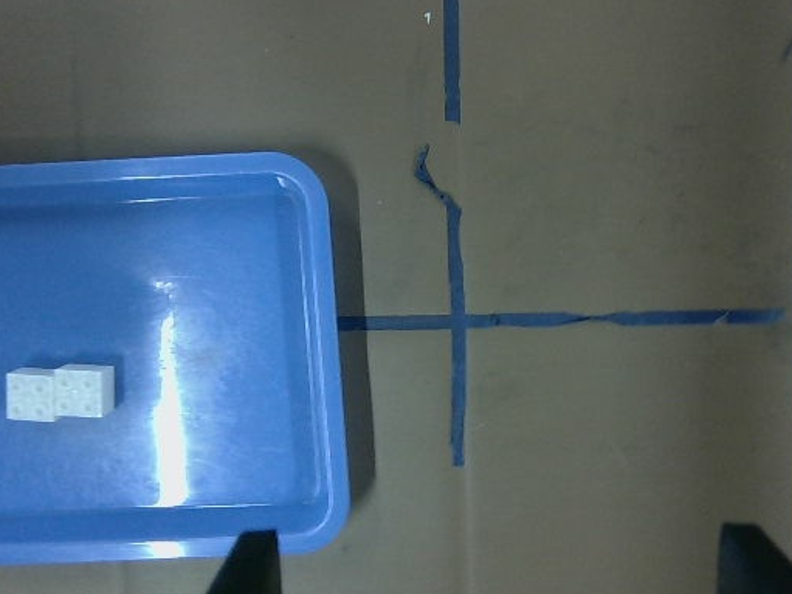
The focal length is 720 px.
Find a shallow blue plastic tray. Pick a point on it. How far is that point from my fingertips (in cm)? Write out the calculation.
Where the fingertips would meet: at (494, 542), depth ≈ 16.0 cm
Shallow blue plastic tray: at (179, 273), depth ≈ 49.3 cm
Forward = object depth - fingertip depth = 49.3 - 16.0 = 33.3 cm
Right of the fingertips ≈ -19.1 cm
Down from the fingertips ≈ -6.4 cm
Distance = √(forward² + right² + down²) = √(33.3² + (-19.1)² + (-6.4)²) = 38.9 cm
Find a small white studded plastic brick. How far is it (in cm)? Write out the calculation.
Position in the image: (86, 386)
Edge pixels: (84, 365), (84, 416)
Size in pixels = 416 - 365 = 51 px
Physical size ≈ 3.5 cm
Depth = focal length × physical size / size in pixels = 720 × 3.5 / 51 = 49.4 cm
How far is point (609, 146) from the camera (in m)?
0.476
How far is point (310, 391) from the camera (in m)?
0.496
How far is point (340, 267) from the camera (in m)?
0.489
